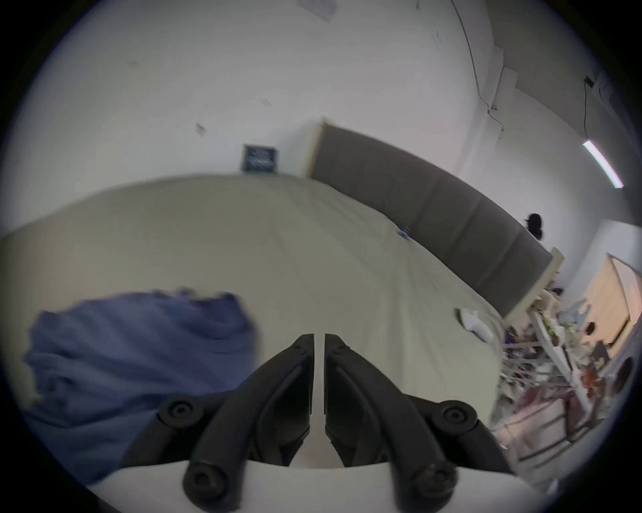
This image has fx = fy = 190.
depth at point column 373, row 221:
62.7 cm
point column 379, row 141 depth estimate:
66.7 cm
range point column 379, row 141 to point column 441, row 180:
30.3 cm
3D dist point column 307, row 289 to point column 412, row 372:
22.6 cm
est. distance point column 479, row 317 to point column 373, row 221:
45.7 cm
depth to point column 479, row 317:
39.3 cm
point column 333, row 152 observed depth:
82.9 cm
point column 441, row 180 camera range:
53.8 cm
